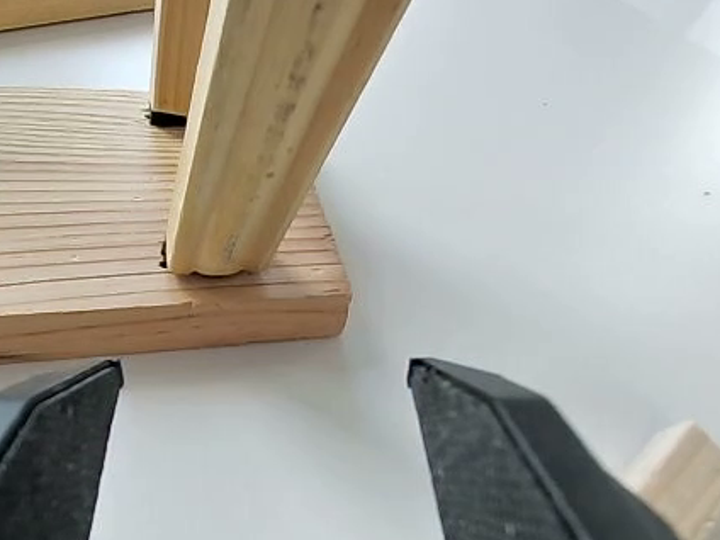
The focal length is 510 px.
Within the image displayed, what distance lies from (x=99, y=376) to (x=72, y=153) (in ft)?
0.492

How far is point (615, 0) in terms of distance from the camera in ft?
1.725

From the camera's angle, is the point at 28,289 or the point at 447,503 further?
the point at 28,289

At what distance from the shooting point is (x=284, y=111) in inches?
5.26

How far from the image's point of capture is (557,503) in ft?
0.189

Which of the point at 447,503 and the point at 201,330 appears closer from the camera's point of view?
the point at 447,503

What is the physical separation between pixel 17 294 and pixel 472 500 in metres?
0.148

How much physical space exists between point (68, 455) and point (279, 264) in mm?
120

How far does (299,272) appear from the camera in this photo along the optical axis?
0.610ft

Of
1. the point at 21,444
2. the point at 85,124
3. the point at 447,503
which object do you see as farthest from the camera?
the point at 85,124

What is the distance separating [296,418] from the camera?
0.170 meters

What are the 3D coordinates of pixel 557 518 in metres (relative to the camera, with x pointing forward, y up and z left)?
(0.056, -0.027, -0.021)

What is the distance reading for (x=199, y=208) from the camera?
151 mm

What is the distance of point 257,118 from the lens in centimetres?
13.3

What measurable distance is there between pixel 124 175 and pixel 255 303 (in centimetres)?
7.9

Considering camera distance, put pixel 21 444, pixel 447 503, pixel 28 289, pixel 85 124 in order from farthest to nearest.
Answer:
pixel 85 124 > pixel 28 289 > pixel 447 503 > pixel 21 444

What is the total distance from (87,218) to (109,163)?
0.032 metres

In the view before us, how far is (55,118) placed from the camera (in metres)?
0.213

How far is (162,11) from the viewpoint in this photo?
19.2cm

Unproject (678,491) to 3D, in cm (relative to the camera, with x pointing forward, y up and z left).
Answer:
(17.5, -7.2, -10.3)

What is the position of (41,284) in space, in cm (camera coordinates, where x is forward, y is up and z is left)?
(15.6, -0.4, 10.3)
